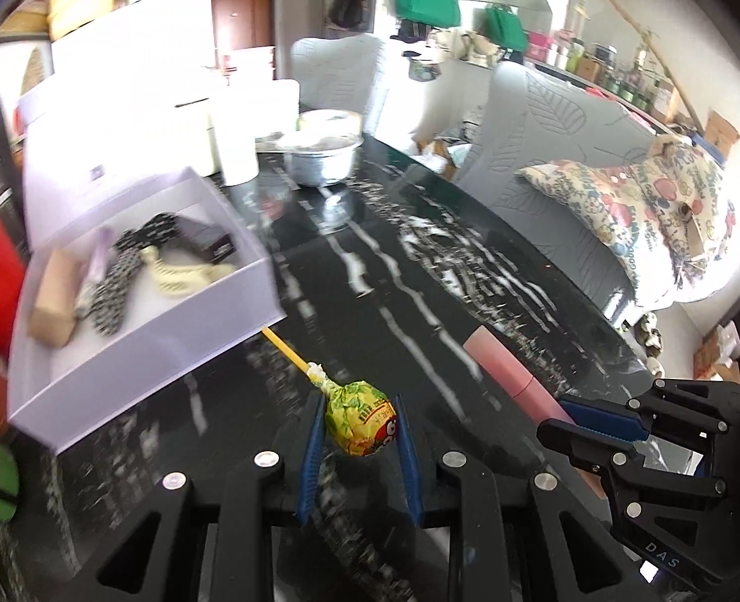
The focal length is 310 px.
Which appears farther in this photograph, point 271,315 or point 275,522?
point 271,315

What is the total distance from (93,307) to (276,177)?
273 mm

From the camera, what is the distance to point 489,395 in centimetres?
19.0

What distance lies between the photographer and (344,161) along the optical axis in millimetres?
326

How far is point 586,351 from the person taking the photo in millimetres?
221

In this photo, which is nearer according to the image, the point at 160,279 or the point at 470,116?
the point at 160,279

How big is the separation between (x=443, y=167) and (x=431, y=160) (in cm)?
8.4

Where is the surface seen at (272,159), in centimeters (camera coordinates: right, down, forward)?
(-14.3, -21.4, 41.2)

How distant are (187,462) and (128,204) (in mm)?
282

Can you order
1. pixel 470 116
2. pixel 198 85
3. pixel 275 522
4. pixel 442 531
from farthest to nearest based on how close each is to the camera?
pixel 470 116
pixel 198 85
pixel 442 531
pixel 275 522

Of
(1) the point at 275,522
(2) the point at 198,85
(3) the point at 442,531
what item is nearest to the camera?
(1) the point at 275,522

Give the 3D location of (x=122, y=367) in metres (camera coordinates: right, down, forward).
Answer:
(-0.150, 0.038, 0.139)

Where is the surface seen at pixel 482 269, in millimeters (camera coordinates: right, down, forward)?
(105, -30, 274)

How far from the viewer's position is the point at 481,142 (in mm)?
493

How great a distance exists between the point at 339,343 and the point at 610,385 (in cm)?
23.4

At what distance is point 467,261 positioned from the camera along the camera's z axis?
279mm

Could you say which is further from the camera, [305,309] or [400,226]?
[400,226]

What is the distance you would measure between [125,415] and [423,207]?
34.9 cm

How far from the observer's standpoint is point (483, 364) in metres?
0.15

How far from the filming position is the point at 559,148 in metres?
0.39

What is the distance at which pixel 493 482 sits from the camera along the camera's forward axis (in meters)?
0.06

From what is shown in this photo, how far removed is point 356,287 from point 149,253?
0.20 metres

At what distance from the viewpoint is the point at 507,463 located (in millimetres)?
159
